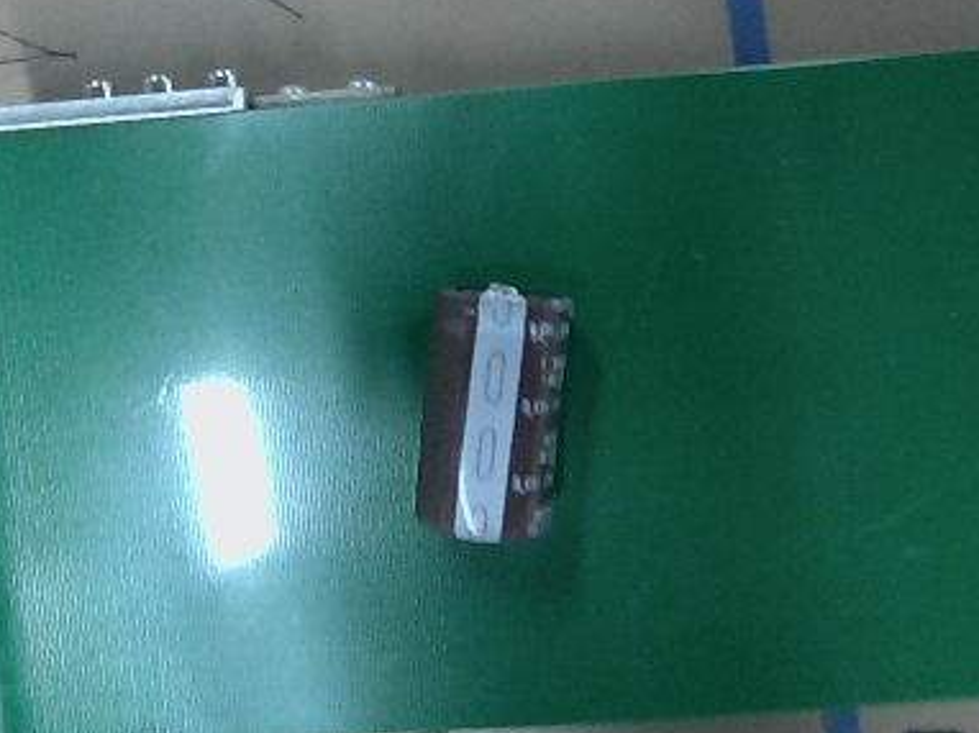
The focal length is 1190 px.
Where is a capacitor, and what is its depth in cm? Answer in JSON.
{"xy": [488, 462], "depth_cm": 25.6}
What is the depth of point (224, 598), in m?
0.278
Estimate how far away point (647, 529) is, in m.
0.275
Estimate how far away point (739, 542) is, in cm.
27.4
